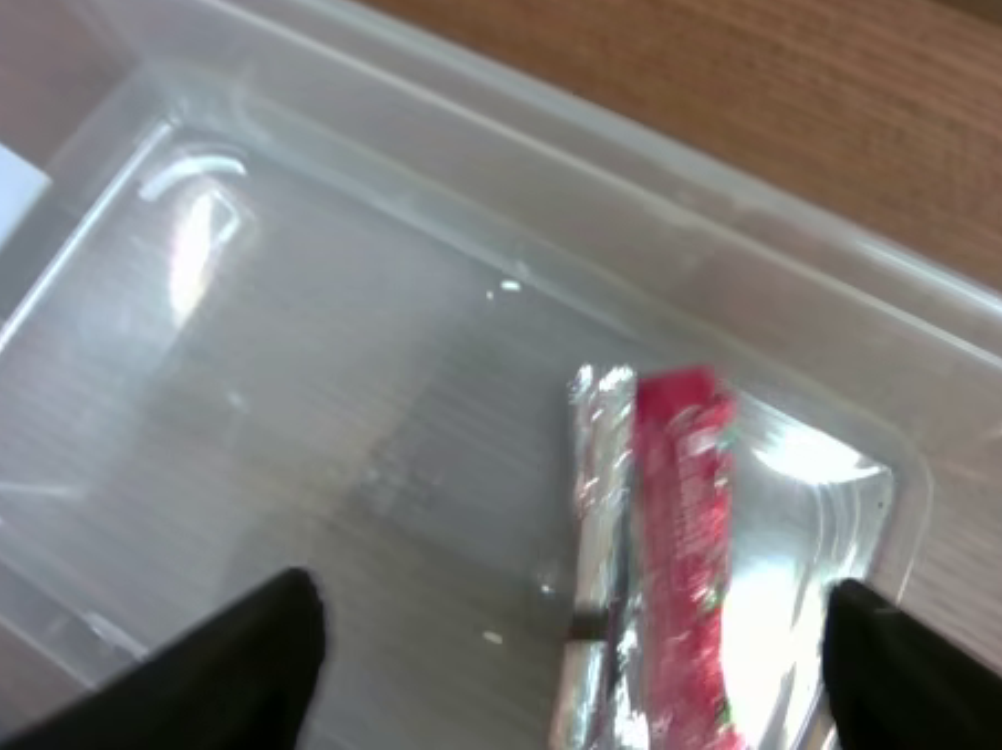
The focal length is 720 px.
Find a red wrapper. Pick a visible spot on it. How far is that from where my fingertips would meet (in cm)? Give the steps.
Where the fingertips would meet: pixel (567, 608), depth ≈ 9.5 cm
Red wrapper: pixel (684, 399), depth ≈ 19.7 cm
Ahead = object depth - fingertip depth = 19.7 - 9.5 = 10.2 cm
Right of the fingertips ≈ 3.1 cm
Down from the fingertips ≈ -2.1 cm
Straight-line distance = √(ahead² + right² + down²) = √(10.2² + 3.1² + (-2.1)²) = 10.9 cm
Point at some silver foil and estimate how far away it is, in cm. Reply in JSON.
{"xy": [604, 386], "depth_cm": 20.8}
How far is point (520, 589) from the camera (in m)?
0.226
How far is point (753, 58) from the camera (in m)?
0.276
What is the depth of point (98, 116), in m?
0.253
